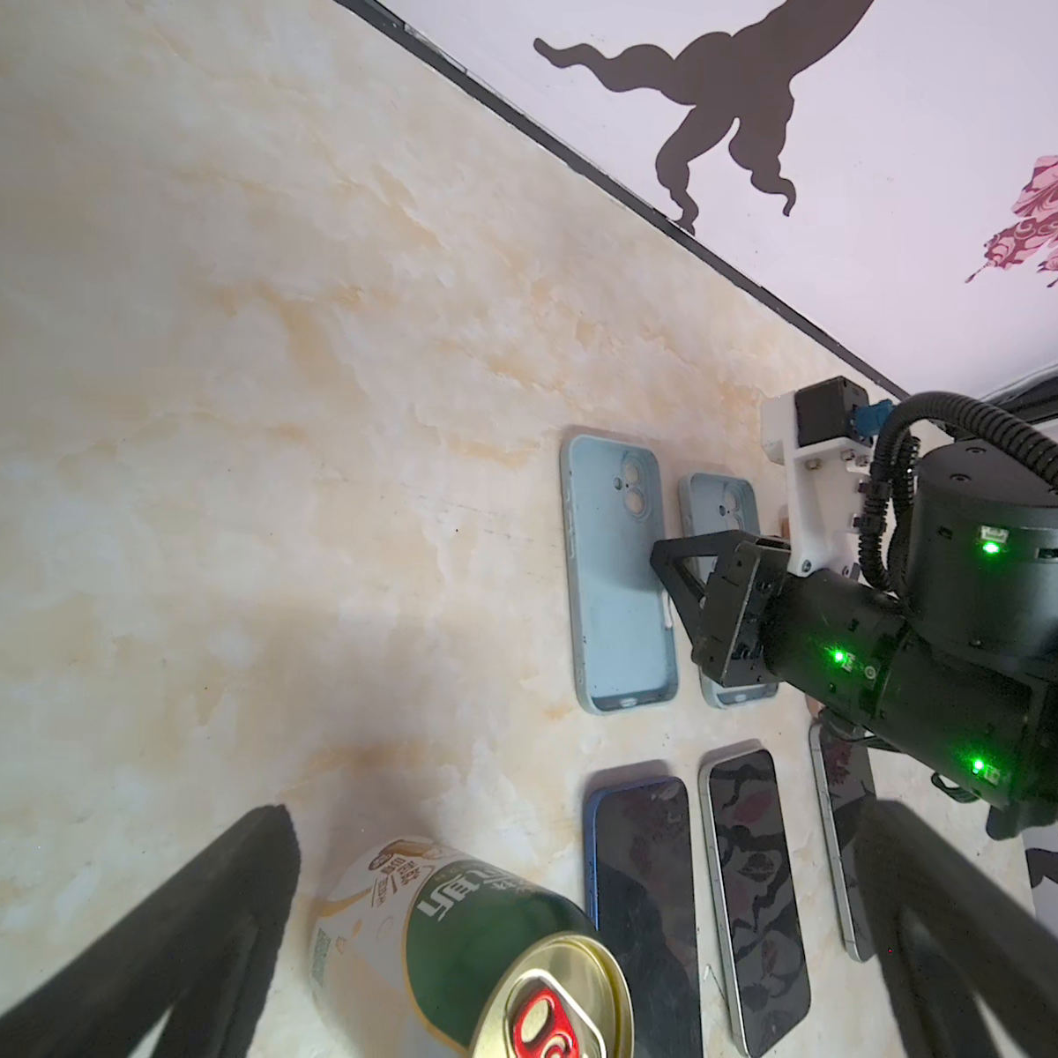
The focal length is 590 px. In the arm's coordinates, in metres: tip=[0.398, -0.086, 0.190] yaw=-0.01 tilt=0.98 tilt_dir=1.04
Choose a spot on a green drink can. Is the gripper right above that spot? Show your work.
Green drink can: pixel (449, 924)
Spot straight below the gripper: (288, 778)
Offset right in the image ≈ 0.026 m
Offset up in the image ≈ -0.032 m
Image right, in the arm's axes = (cos(yaw), sin(yaw)) = (cos(-0.01), sin(-0.01)) = (1.000, -0.010)
Image up, in the arm's axes = (-sin(yaw), cos(yaw)) = (0.010, 1.000)
Move = offset right · image right + offset up · image up = 0.026 · (1.000, -0.010) + (-0.032) · (0.010, 1.000) = (0.026, -0.032) m
Goal = tip + move = (0.398, -0.086) + (0.026, -0.032) = (0.424, -0.118) m
Length of the move = √(0.026² + (-0.032)²) = 0.041 m
Lined up (within 0.02 m)? 0.041 ≥ 0.02, so no
